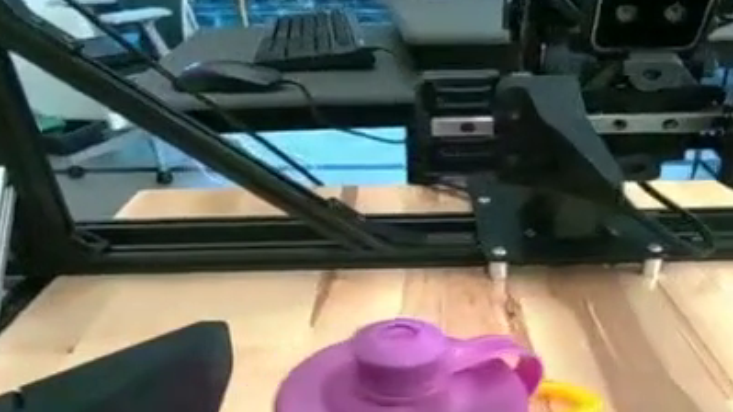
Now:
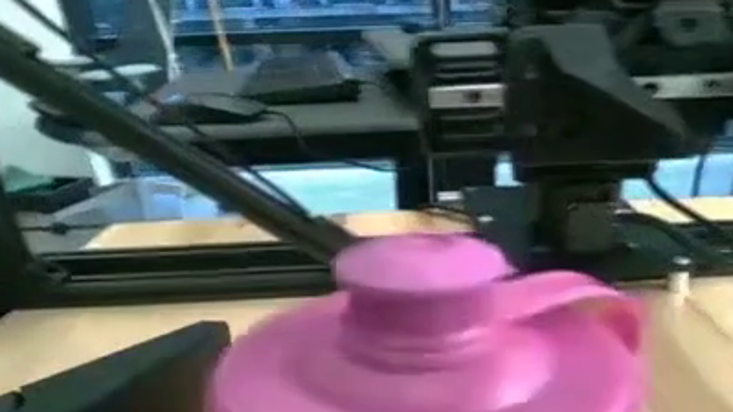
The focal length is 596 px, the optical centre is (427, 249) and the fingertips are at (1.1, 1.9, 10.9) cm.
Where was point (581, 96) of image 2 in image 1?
[556, 140]
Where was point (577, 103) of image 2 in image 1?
[550, 145]
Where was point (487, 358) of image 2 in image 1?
[437, 395]
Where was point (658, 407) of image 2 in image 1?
[612, 377]
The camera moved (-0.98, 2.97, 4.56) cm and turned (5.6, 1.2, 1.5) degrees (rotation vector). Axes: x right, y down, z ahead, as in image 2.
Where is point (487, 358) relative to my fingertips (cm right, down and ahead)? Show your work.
In image 1: (437, 395)
Lens distortion: small
Corrected for the turn = (437, 395) rotated by (-5.6, -1.2, -1.5) degrees = (429, 458)
Disparity in y = 458 - 358 = 100 px
Pixels from centre = 458 - 249 = 209 px
Depth = (focal length * move down - pixels from centre * move ahead) / disparity = (596 * 2.97 - 209 * 4.56) / 100 = (1770.12 - 953.04) / 100 = 817.08 / 100 = 8.2 cm
Right of the camera = (x - centre x) * depth / focal length = (487 - 427) * 8.2 / 596 = 0.8 cm
Down from the camera = (y - centre y) * depth / focal length = (358 - 249) * 8.2 / 596 = 1.5 cm
Offset = (right, down, depth) - fingertips = (0.8, 1.5, 8.2) - (1.1, 1.9, 10.9) = (-0.3, -0.4, -2.7) cm
Between the fingers? maybe
